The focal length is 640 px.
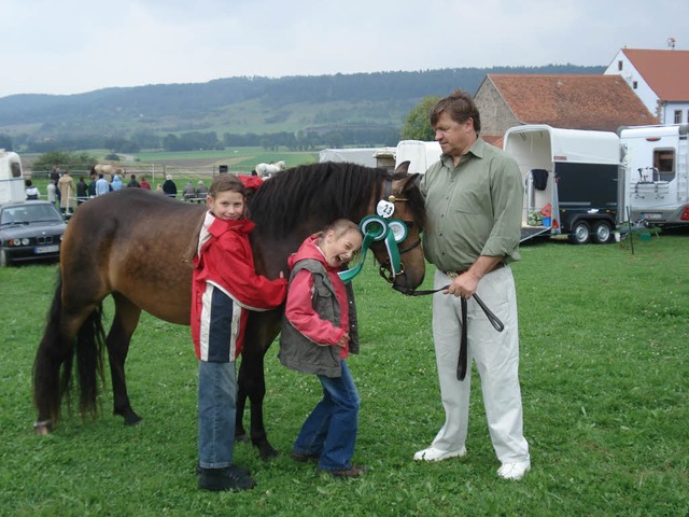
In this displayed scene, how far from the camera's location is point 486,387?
3850mm

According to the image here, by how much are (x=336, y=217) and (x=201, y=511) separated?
6.14ft

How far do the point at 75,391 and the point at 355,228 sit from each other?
2920 millimetres

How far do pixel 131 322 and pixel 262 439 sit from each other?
1.76m

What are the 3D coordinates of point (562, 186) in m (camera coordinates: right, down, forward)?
(5.84, -1.92, 17.17)

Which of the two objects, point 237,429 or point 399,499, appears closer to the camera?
point 399,499

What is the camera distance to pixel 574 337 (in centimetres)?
715

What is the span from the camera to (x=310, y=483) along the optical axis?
3.92 m

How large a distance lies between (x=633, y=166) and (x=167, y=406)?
60.7 ft

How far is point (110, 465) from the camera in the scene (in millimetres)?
4301

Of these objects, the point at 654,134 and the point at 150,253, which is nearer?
the point at 150,253

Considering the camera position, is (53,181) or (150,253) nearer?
(150,253)

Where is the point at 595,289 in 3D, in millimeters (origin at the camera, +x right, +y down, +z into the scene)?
(3824, 467, 9758)

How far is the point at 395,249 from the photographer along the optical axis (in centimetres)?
375

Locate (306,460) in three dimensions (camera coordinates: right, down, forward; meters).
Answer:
(-0.25, 1.34, 4.25)

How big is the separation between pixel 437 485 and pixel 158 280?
7.63ft

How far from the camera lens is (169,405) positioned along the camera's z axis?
17.9 ft

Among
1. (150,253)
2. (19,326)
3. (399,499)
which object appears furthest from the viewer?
(19,326)

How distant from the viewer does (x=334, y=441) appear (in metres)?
3.91

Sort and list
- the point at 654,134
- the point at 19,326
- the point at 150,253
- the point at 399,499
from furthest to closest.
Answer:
the point at 654,134 → the point at 19,326 → the point at 150,253 → the point at 399,499

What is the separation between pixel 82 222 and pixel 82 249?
21cm

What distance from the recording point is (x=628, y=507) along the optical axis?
3.49 meters

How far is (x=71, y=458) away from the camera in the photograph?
443cm
